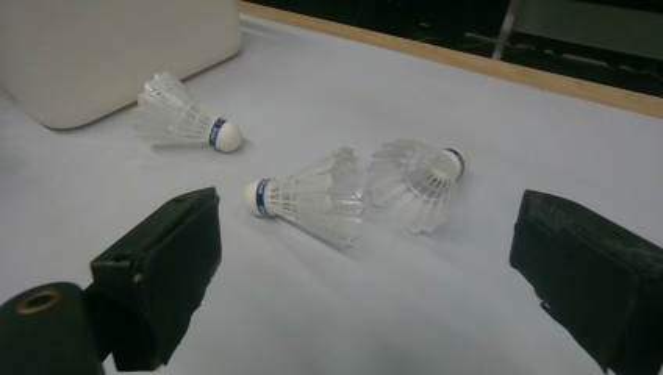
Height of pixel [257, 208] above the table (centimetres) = 1.7
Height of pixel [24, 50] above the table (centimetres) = 8.0
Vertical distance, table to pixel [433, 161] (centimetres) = 2.2
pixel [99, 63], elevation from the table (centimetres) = 5.4
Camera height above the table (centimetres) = 19.1
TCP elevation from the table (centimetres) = 10.6
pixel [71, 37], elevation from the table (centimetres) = 8.1
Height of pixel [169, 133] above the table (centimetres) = 2.5
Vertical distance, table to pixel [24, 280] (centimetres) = 0.0
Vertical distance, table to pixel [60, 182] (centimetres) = 0.0
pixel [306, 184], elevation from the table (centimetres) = 4.7
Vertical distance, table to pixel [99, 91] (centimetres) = 3.0
